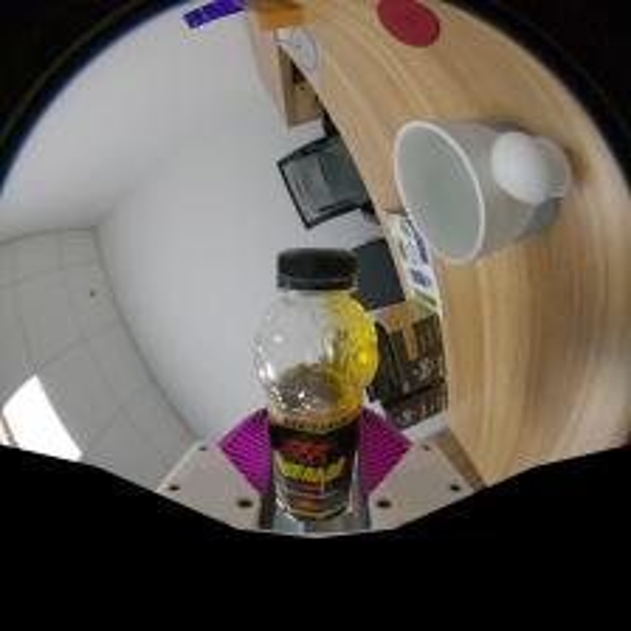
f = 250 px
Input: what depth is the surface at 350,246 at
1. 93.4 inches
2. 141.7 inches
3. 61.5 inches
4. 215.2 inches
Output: 3. 61.5 inches
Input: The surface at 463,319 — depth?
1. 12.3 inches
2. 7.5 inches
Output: 1. 12.3 inches
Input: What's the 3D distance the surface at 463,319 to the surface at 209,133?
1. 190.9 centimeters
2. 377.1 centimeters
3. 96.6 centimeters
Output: 1. 190.9 centimeters
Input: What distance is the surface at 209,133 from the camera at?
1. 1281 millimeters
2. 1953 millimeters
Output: 1. 1281 millimeters
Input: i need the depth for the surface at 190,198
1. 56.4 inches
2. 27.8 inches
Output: 1. 56.4 inches
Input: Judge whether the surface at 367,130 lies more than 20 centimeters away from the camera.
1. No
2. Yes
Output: 2. Yes
